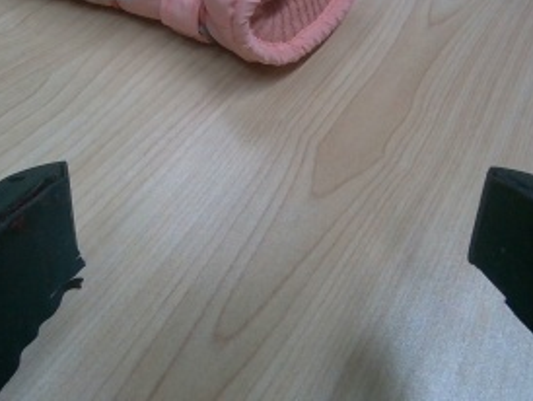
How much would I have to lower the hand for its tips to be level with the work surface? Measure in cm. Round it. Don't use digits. three centimetres
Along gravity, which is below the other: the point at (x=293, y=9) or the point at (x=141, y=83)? the point at (x=141, y=83)
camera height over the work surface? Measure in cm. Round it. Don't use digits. twelve centimetres
